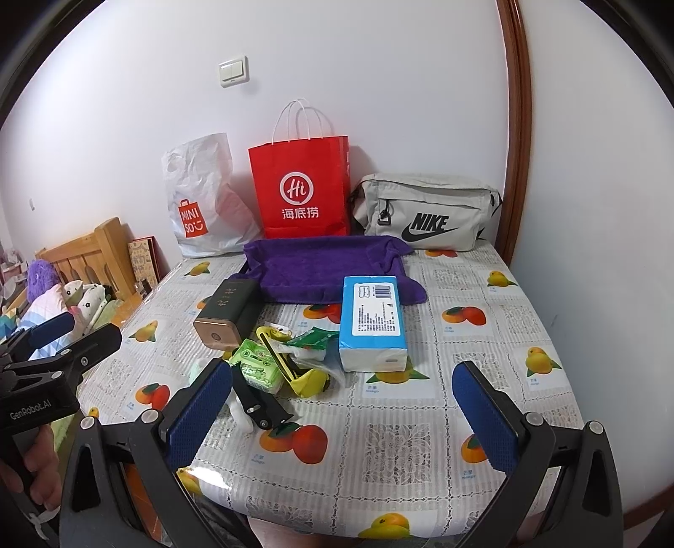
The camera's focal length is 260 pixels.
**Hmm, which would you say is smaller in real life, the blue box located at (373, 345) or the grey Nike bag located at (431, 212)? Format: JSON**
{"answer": "blue box"}

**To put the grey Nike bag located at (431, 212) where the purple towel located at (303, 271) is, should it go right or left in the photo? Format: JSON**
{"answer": "left"}

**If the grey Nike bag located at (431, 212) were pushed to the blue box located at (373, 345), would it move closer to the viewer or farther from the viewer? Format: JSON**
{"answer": "closer"}

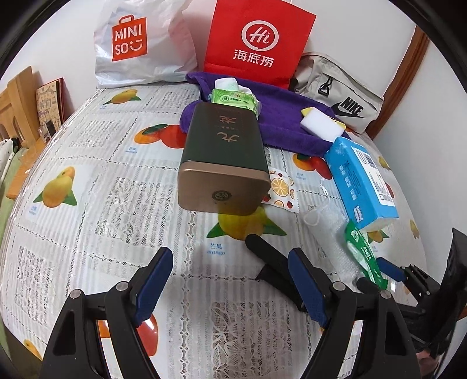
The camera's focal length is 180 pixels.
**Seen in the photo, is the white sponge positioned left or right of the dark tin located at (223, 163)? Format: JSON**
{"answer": "right"}

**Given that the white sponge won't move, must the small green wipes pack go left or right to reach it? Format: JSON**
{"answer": "right"}

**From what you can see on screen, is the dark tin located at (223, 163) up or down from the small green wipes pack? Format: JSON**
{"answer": "down"}

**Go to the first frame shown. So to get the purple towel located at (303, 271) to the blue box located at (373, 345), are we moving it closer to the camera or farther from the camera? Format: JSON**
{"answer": "closer"}

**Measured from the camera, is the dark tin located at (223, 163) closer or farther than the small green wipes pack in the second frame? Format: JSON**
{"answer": "closer"}

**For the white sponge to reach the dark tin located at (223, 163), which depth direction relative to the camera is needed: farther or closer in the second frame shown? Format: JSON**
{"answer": "closer"}

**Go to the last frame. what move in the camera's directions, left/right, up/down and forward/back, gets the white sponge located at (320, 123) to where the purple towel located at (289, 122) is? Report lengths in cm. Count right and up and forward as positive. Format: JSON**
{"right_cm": -5.4, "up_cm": 1.3, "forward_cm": 4.1}

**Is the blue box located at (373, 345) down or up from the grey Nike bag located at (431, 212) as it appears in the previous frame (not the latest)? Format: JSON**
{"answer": "down"}

